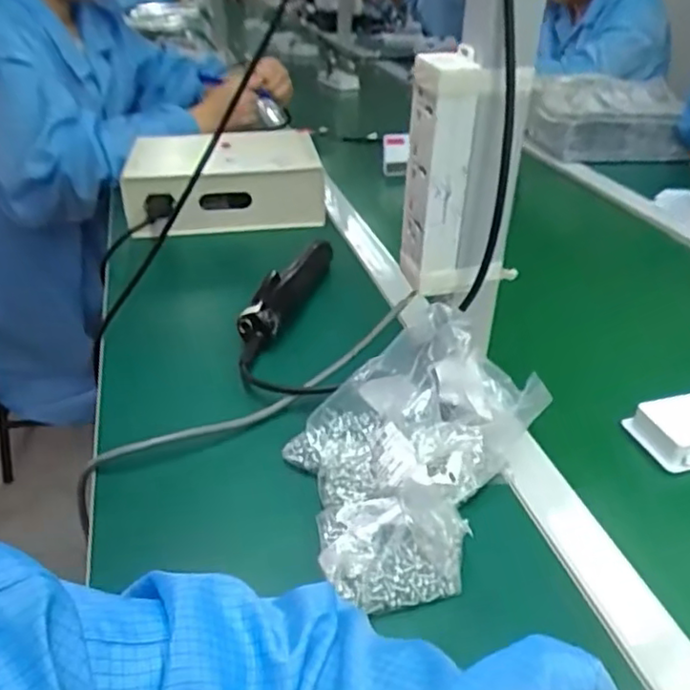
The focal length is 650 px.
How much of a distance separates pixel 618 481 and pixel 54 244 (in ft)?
3.690

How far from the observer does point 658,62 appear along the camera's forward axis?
1.792 metres

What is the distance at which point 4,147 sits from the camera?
3.685 feet

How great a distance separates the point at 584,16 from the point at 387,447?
1765 mm

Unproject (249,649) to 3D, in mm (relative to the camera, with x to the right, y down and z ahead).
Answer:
(-41, 131, 278)

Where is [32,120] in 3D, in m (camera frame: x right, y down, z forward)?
(-0.524, -0.377, 1.089)

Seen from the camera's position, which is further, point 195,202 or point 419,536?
point 195,202

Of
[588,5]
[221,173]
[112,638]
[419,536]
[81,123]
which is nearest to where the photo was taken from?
[112,638]

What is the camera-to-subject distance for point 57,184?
1.020 meters

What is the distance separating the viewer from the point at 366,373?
530mm

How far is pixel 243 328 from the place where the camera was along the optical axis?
0.629 meters

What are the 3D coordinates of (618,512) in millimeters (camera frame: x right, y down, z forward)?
(475, 292, 1123)

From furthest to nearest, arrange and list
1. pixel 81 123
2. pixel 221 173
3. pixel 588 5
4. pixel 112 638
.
pixel 588 5
pixel 81 123
pixel 221 173
pixel 112 638

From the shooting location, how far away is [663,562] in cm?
104.8

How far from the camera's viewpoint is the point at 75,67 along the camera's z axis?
49.54 inches

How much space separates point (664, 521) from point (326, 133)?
100.2 cm

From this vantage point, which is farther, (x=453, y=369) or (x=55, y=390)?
(x=55, y=390)

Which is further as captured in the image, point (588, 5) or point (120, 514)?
point (588, 5)

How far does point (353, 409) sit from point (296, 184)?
45.7 centimetres

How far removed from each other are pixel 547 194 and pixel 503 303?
25.1 centimetres

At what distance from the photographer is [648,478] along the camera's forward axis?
42.26 inches

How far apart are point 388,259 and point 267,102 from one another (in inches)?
19.37

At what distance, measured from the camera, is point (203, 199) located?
883 millimetres
